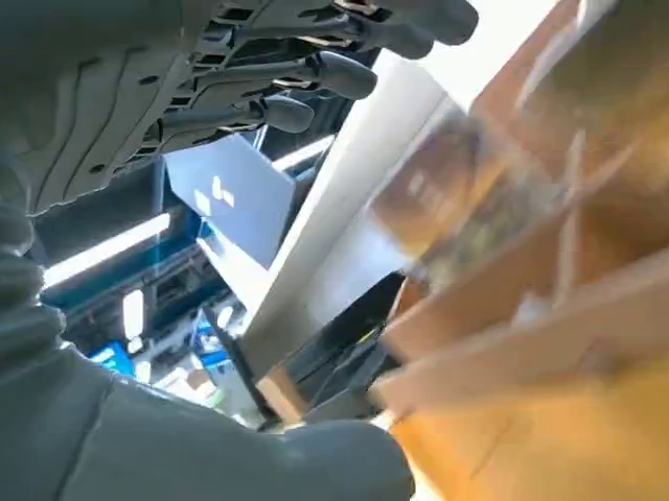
Input: Which one's further back, the spot at pixel (432, 182) or the spot at pixel (402, 330)? Answer in a sentence.
Output: From the camera's viewpoint, the farther of the spot at pixel (432, 182) and the spot at pixel (402, 330) is the spot at pixel (402, 330).
Input: Camera-to-spot at pixel (436, 319) range in cm? Answer in a sentence.
Output: The spot at pixel (436, 319) has a depth from the camera of 15.2 centimeters.
Input: Give the depth of the spot at pixel (462, 308) relative to the camera. Use cm. Answer in a sentence.
Output: From the viewpoint of this photo, the spot at pixel (462, 308) is 14.1 centimeters away.
Input: Distance from camera to the spot at pixel (528, 260): does it exceed 7.1 centimeters? Return a boolean.
Output: true
Input: What's the distance to the spot at pixel (511, 195) from the camera position in cm? Answer in a sentence.
Output: The spot at pixel (511, 195) is at a depth of 11.0 centimeters.
Input: Please report the distance between the lens and the spot at pixel (503, 302). Use cm. Answer in a sentence.
Output: The image puts the spot at pixel (503, 302) at a depth of 12.8 centimeters.
